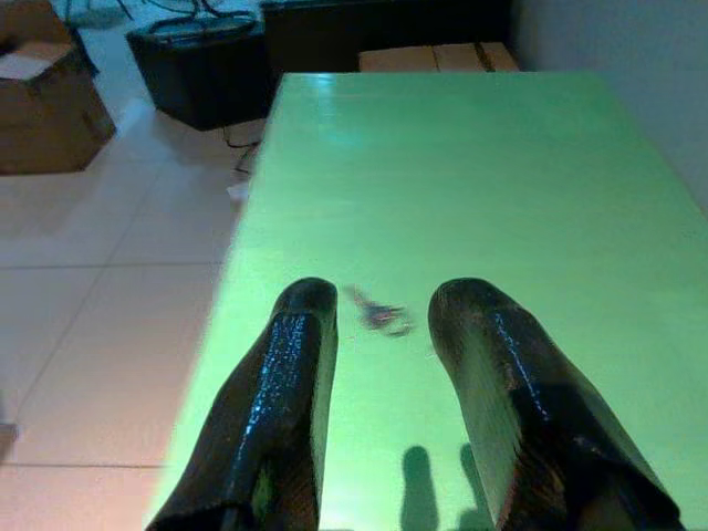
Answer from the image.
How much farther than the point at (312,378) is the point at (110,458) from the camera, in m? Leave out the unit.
0.793
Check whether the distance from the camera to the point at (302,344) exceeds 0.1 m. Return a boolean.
False
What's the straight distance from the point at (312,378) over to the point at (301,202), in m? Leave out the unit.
0.396
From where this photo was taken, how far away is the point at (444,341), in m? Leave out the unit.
0.098
